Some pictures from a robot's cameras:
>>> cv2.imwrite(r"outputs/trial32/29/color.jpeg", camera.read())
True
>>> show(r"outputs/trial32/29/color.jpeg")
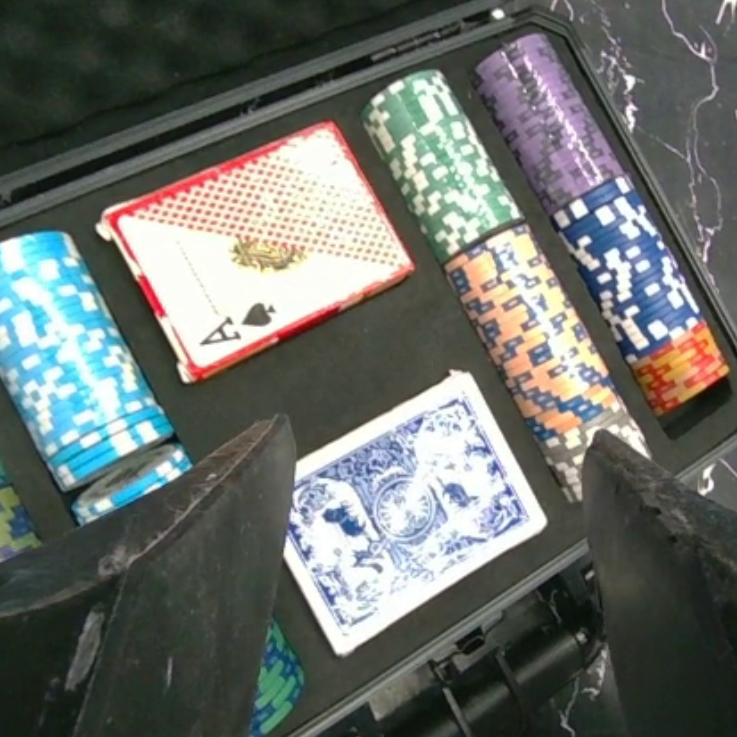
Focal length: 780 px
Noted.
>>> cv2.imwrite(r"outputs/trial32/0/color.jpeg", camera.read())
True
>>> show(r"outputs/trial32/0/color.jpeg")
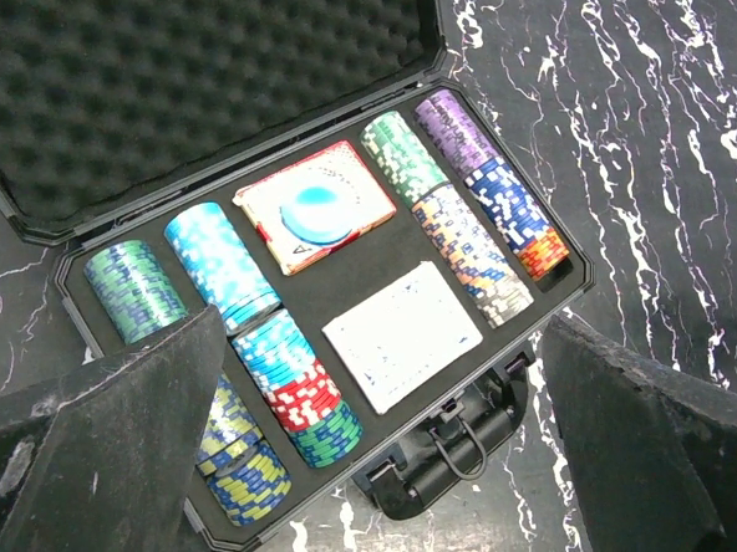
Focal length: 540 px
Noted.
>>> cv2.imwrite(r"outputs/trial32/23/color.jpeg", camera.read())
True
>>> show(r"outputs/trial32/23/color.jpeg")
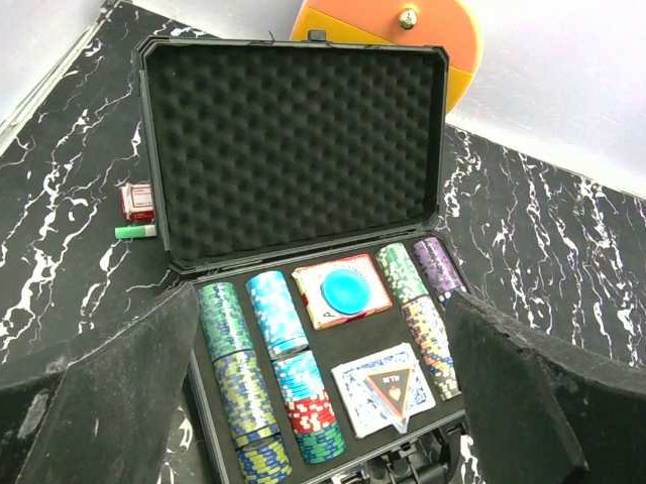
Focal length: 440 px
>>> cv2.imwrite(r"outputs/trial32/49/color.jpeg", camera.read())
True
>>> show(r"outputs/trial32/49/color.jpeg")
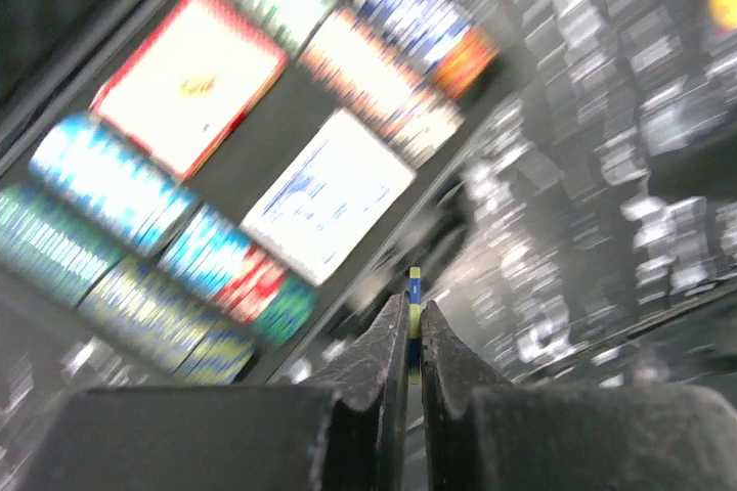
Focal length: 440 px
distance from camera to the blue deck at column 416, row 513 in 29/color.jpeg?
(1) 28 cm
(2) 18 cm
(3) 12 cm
(1) 28 cm
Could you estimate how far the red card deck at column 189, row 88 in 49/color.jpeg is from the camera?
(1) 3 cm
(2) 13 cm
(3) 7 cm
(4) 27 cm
(4) 27 cm
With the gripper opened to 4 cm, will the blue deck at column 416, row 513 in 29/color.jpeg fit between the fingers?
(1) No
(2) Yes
(1) No
